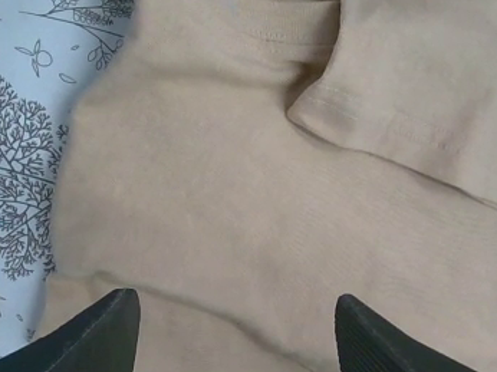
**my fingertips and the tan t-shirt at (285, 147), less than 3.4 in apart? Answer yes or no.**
No

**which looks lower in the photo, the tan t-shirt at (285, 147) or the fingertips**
The fingertips

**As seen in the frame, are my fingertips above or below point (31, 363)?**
Above

